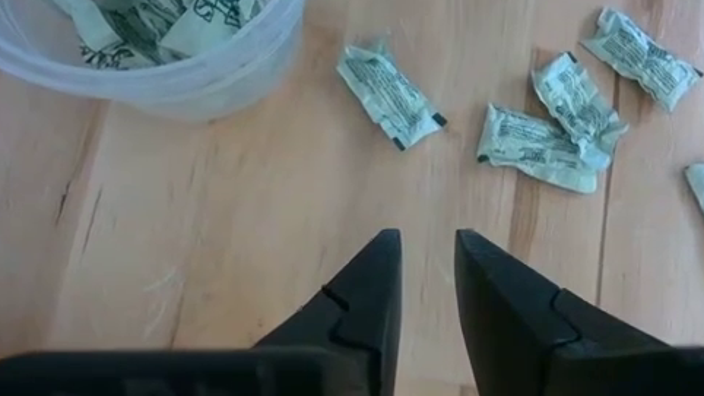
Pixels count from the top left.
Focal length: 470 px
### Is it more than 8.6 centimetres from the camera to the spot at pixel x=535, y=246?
Yes.

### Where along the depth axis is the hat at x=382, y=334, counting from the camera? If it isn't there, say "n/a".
n/a

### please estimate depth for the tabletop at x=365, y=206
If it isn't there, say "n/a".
I'd estimate 20.4 centimetres.

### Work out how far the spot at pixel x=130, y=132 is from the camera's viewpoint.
That's 20.2 centimetres.

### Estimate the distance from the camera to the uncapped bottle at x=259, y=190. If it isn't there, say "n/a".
n/a

